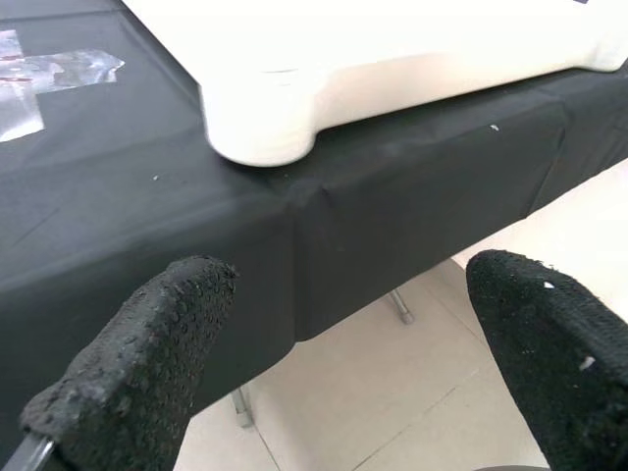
Assess if the spot at pixel column 587, row 311 is at a larger distance from the camera than the spot at pixel column 298, row 124.
=> Nope
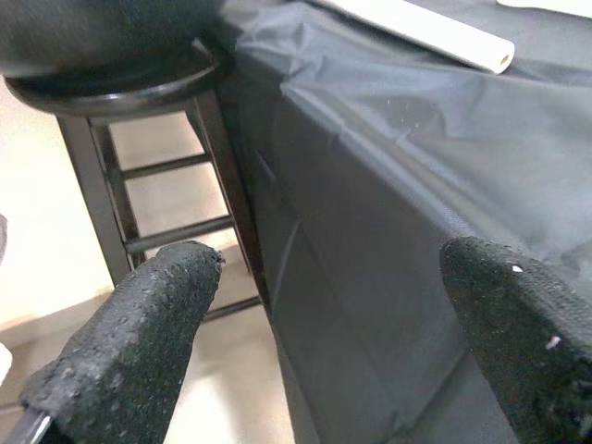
Assess if the spot at pixel column 98, row 374 is at a larger distance from the camera than the spot at pixel column 415, row 155.
=> Nope
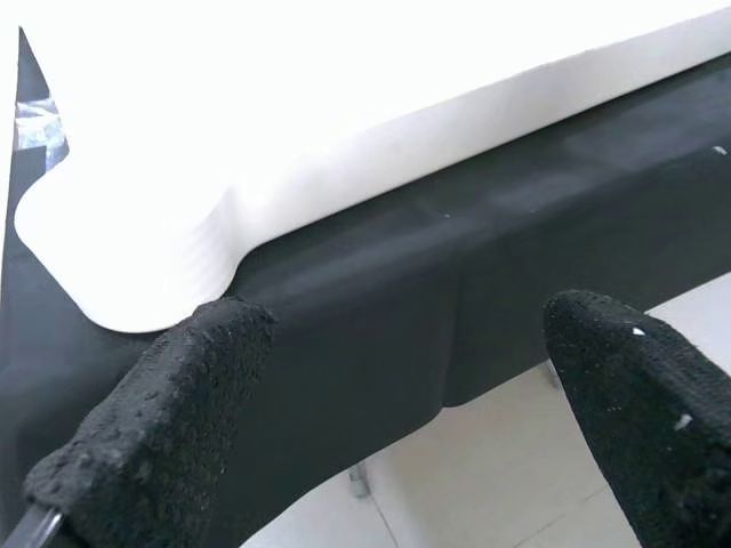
Assess if the spot at pixel column 703, row 56 is at a larger distance from the camera than the spot at pixel column 666, row 328.
=> Yep
